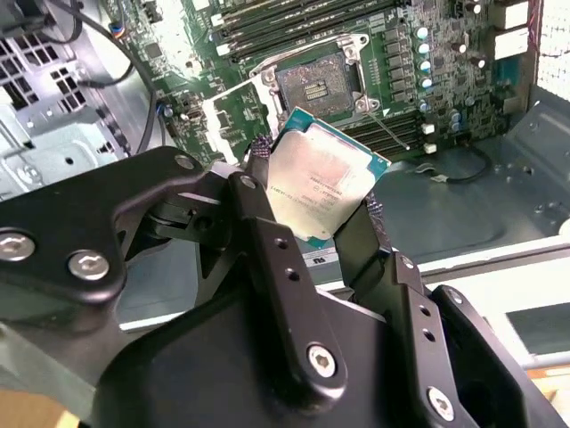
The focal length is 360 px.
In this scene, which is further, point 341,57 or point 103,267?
point 341,57

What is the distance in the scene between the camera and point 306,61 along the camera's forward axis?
0.965 feet

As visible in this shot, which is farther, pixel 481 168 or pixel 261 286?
pixel 481 168

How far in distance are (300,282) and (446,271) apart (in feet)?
0.597

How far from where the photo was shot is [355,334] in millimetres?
82

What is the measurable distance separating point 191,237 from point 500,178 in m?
0.271

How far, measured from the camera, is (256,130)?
0.334m

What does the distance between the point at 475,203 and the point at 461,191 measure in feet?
0.068

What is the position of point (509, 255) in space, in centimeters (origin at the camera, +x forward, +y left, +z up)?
(21.9, -14.2, -2.7)

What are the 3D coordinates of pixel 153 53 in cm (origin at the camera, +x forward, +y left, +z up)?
(29.6, 11.0, 13.4)

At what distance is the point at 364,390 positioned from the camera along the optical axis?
0.227 feet

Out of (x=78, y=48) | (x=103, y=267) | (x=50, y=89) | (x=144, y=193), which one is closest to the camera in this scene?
(x=103, y=267)

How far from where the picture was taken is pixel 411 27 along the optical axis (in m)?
0.279

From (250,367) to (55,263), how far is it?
0.038 meters

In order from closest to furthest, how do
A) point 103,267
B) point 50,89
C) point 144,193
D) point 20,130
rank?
point 103,267, point 144,193, point 20,130, point 50,89

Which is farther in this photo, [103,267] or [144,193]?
[144,193]

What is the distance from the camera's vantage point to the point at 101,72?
319mm

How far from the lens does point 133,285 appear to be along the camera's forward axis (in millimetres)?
316

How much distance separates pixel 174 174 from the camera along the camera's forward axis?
0.096 m

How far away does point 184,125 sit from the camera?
332mm

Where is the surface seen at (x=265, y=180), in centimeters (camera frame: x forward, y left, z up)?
(12.3, 0.6, 1.1)

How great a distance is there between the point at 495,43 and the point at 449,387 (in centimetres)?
27.6

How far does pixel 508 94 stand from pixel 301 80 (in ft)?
0.567
